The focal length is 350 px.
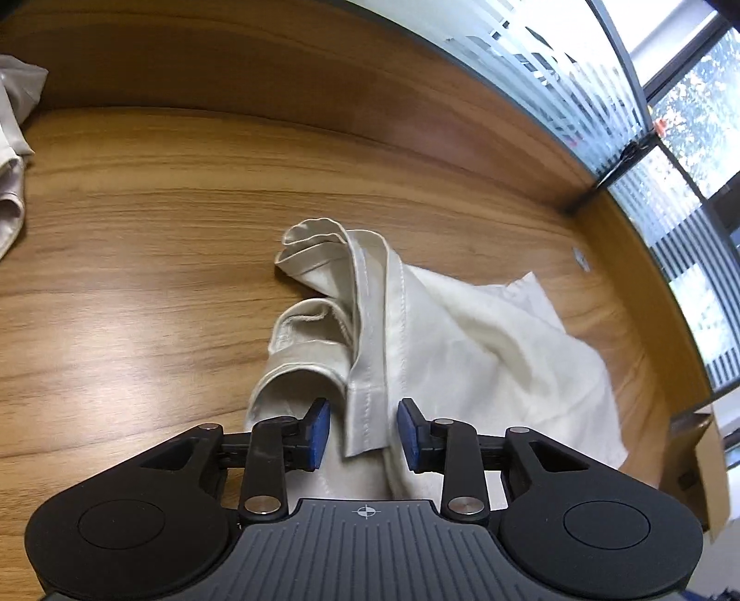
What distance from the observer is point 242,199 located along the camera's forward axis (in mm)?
207

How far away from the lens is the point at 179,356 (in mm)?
140

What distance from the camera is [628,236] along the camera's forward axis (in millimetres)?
624

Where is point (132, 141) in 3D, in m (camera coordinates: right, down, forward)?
(-0.167, -0.125, 0.180)

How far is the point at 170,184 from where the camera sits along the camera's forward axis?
0.18 m

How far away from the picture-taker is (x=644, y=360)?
1.942 feet

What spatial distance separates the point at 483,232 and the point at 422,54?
0.681 ft

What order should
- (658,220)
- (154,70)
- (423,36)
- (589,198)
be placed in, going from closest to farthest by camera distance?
(154,70)
(423,36)
(658,220)
(589,198)

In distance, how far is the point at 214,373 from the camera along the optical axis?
0.479 ft

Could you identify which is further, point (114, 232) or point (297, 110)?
point (297, 110)

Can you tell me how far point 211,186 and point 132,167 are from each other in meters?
0.06

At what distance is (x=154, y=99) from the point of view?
0.657 ft

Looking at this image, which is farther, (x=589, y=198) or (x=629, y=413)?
(x=589, y=198)

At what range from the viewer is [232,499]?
0.388ft

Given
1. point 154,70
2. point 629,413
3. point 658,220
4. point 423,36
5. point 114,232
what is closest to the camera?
point 114,232

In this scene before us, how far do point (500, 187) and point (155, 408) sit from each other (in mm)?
551

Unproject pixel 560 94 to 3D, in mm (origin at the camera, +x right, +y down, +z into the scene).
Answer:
(278, -326, 372)

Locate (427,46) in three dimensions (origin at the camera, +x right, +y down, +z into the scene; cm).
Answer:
(5.5, -26.0, 25.5)

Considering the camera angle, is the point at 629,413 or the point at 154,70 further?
the point at 629,413

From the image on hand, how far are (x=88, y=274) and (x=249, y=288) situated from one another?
0.09 m

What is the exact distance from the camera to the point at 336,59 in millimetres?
241

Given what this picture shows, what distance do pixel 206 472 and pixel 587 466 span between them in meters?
0.09

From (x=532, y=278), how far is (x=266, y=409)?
34.5 cm
